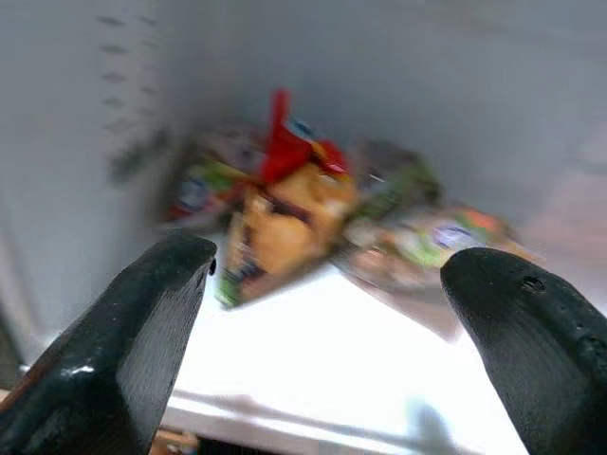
line length the spot at pixel x=386, y=267 to the snack packets at x=285, y=213: 62 millimetres.
line length the spot at pixel x=405, y=394 to the spot at pixel x=554, y=435: 118 millimetres.
line length the spot at pixel x=256, y=354 to the spot at pixel x=361, y=246: 84 millimetres.
line length the spot at pixel x=334, y=20 to the spot at pixel x=76, y=190: 201 millimetres.
farthest of the snack packets at x=285, y=213 and the spot at pixel x=76, y=190: The snack packets at x=285, y=213.
the spot at pixel x=334, y=20 distance from viewpoint: 262 millimetres.
